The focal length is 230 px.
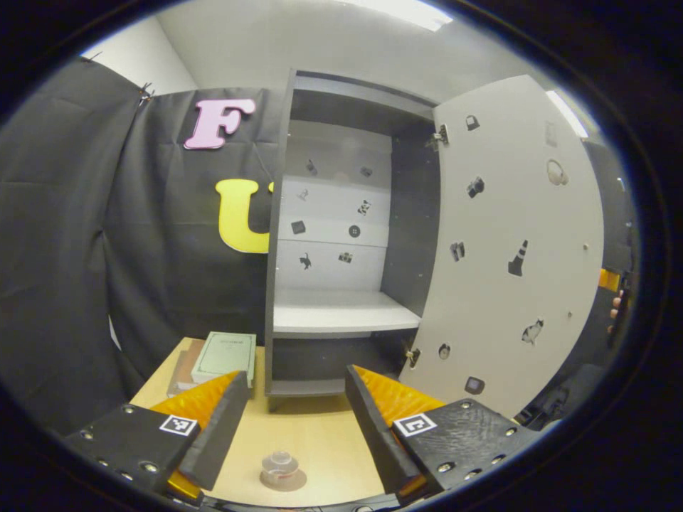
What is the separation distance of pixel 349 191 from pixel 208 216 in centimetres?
55.9

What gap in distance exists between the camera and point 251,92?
0.806 meters

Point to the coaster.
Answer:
(291, 482)

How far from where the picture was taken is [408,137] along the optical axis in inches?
24.64

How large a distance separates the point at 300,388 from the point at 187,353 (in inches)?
17.33

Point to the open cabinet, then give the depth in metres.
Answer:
[341,313], 0.552 metres

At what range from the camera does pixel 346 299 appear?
67.5 centimetres

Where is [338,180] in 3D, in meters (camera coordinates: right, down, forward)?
(-0.002, -0.289, 0.730)

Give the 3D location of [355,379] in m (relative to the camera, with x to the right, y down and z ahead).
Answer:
(0.013, 0.090, 0.127)

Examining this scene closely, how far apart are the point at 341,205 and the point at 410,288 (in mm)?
371

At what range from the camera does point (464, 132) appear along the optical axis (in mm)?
380

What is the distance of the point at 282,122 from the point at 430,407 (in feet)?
1.653

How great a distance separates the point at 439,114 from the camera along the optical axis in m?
0.444

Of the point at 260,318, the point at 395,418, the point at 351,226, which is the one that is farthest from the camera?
the point at 260,318

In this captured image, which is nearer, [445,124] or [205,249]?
[445,124]

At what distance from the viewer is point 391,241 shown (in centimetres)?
76.7

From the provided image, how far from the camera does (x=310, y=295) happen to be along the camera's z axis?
0.672m

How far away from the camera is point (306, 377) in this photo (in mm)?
533

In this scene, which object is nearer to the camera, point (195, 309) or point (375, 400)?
point (375, 400)
